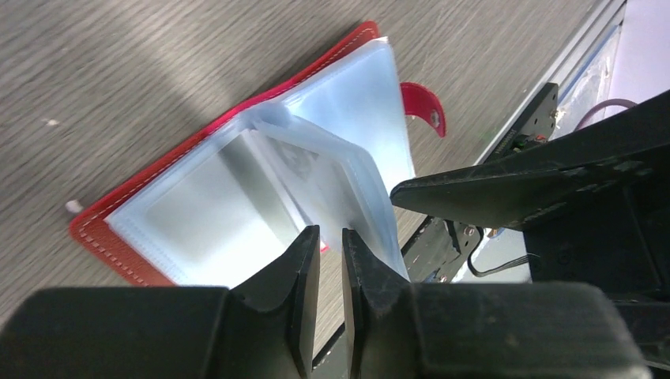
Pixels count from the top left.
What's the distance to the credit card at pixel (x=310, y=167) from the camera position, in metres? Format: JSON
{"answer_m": 0.132}
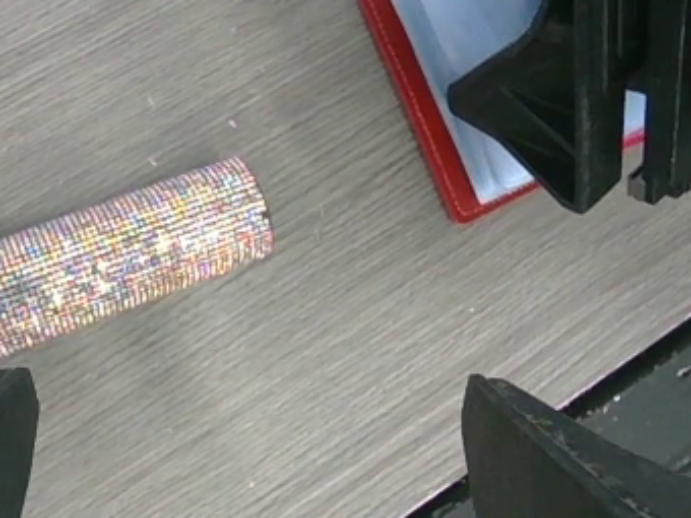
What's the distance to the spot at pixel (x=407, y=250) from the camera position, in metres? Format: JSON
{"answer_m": 0.364}
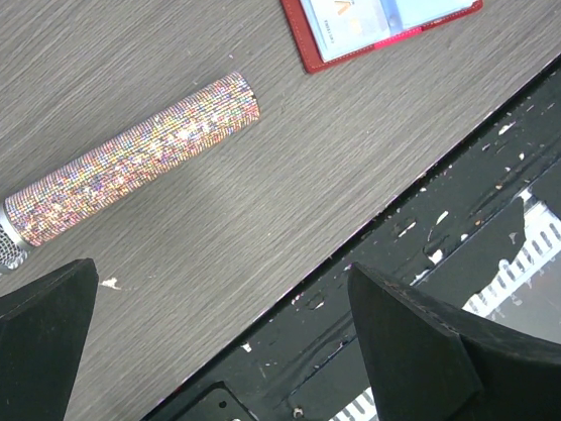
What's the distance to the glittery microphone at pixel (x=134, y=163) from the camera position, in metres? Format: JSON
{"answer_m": 0.283}
